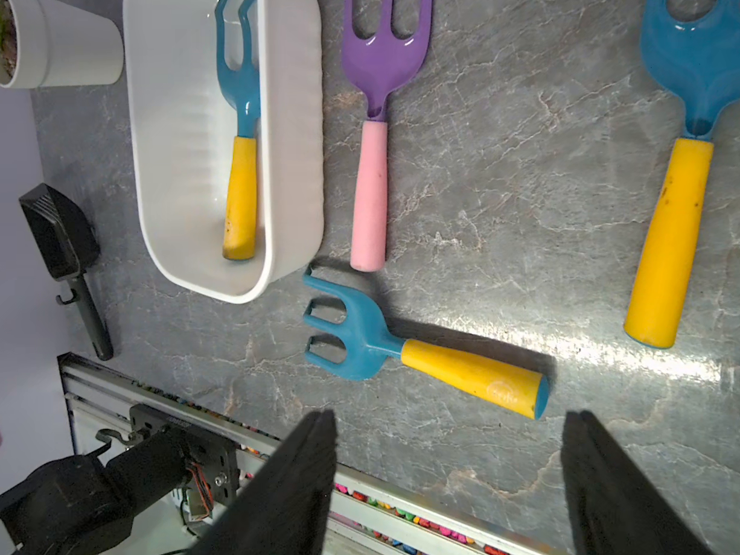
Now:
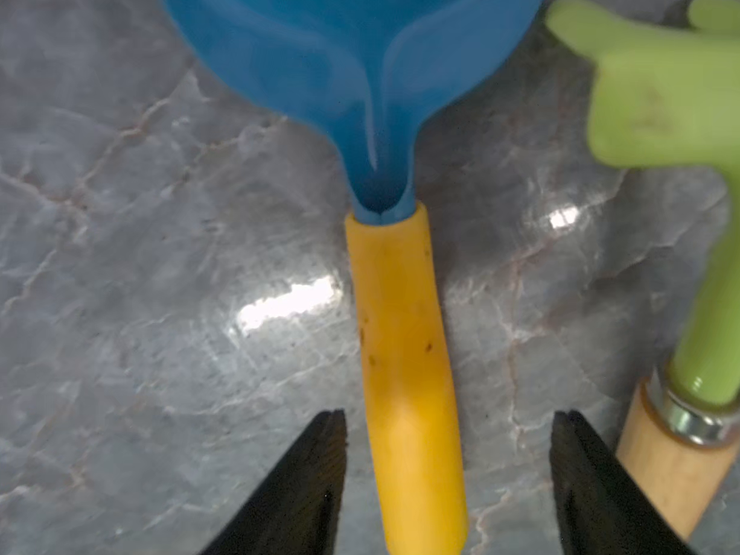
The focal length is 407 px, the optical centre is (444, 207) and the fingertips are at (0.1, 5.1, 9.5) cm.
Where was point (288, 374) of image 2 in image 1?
[602, 222]
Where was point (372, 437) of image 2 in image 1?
[650, 243]
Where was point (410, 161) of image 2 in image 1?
[715, 120]
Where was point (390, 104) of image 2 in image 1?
[712, 96]
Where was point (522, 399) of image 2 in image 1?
[729, 288]
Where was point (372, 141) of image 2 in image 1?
[700, 109]
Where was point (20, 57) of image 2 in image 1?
[571, 60]
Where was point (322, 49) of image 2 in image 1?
[692, 71]
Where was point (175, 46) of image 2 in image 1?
[628, 64]
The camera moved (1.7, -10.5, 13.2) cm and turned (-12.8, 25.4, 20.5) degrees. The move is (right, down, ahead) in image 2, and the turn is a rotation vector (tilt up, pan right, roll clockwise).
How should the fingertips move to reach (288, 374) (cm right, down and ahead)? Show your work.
In image 1: (602, 222)
Lens distortion: small
With the camera's turn undone = (602, 222) rotated by (12.8, -25.4, -20.5) degrees = (398, 110)
Shift in y = 110 - 374 = -264 px
Pixels from centre = 110 - 207 = -97 px
Depth = (focal length * move down - pixels from centre * move ahead) / shift = (407 * (-10.5) - (-97) * 13.2) / (-264) = (-4273.5 - (-1280.4)) / (-264) = -2993.1 / (-264) = 11.3 cm
Right of the camera ~ -4.4 cm
Down from the camera ~ 4.3 cm
Offset = (right, down, depth) - fingertips = (-4.4, 4.3, 11.3) - (0.1, 5.1, 9.5) = (-4.5, -0.8, 1.8) cm
Would closing now pinch that exact spot? no
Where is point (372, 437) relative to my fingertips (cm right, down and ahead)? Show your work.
In image 1: (650, 243)
Lens distortion: small
With the camera's turn undone = (650, 243) rotated by (12.8, -25.4, -20.5) degrees = (443, 116)
Shift in y = 116 - 437 = -321 px
Pixels from centre = 116 - 207 = -91 px
Depth = (focal length * move down - pixels from centre * move ahead) / shift = (407 * (-10.5) - (-91) * 13.2) / (-321) = (-4273.5 - (-1201.2)) / (-321) = -3072.3 / (-321) = 9.6 cm
Right of the camera ~ -1.7 cm
Down from the camera ~ 5.1 cm
Offset = (right, down, depth) - fingertips = (-1.7, 5.1, 9.6) - (0.1, 5.1, 9.5) = (-1.8, 0.0, 0.1) cm
Would closing now pinch that exact spot? yes
